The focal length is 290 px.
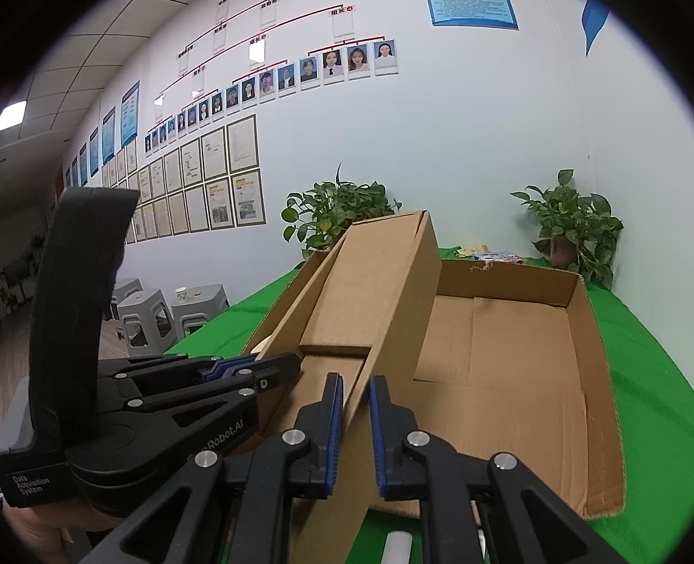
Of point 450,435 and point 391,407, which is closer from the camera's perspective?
point 391,407

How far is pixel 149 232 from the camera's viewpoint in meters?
2.05

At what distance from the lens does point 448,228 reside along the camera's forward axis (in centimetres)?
118.9

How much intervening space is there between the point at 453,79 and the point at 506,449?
129.6 centimetres

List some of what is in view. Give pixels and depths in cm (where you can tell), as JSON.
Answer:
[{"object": "big box", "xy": [594, 380], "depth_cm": 23.7}, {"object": "white tube", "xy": [392, 556]}]

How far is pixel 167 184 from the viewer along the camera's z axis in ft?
5.80

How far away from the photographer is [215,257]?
1786mm

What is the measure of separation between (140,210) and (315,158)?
6.083 ft

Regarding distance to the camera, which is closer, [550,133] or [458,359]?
[458,359]

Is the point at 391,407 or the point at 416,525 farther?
the point at 416,525

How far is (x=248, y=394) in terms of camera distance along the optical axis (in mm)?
107

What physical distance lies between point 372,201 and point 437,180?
0.30m

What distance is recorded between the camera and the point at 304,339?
198mm

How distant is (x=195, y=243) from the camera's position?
1.83m

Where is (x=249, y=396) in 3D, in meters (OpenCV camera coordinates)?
(-0.041, 0.046, 0.106)

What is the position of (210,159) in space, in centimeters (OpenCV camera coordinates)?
(-86.5, -78.9, 154.3)

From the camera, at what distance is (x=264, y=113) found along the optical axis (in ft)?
4.30

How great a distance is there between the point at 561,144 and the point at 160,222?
2641 millimetres
